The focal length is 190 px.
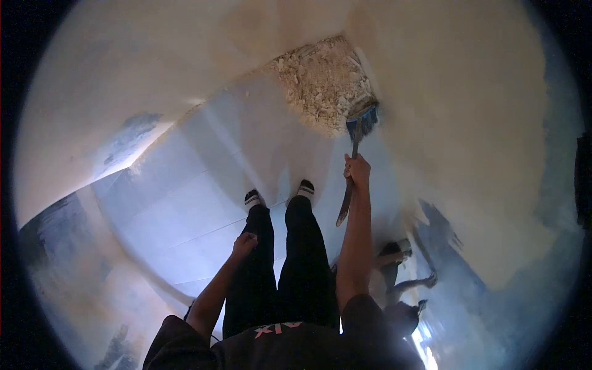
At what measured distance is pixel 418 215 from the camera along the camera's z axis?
97.4 cm

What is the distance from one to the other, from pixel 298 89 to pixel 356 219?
2.677 ft

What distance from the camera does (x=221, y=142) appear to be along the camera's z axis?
110.7 centimetres

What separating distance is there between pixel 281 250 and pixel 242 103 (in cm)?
85.7

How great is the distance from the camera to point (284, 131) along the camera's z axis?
106.4cm

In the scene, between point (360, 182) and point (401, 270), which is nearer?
point (360, 182)

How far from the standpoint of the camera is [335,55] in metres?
0.882

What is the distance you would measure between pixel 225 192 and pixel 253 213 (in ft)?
0.754

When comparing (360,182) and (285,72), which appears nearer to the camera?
(360,182)

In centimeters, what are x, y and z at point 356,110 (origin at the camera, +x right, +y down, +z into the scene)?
(30.1, -40.0, 97.9)

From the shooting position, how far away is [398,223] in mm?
1281

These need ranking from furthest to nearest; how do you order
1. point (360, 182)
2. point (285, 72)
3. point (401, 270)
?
point (401, 270) > point (285, 72) > point (360, 182)

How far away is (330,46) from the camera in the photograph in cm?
87.2

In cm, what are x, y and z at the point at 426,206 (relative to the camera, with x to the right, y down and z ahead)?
(64.7, 12.7, 82.7)

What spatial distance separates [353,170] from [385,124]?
0.694 metres

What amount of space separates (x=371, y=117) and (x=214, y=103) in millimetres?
962

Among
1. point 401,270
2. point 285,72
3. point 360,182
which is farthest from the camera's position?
point 401,270

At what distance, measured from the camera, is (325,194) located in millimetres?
1170

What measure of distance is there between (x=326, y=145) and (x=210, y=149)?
2.425 feet

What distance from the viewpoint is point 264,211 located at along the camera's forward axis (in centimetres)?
117.7

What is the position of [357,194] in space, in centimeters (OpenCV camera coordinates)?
(13.9, 3.3, 46.9)

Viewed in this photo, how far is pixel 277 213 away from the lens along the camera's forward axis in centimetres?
116.6

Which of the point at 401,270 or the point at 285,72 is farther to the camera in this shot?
the point at 401,270
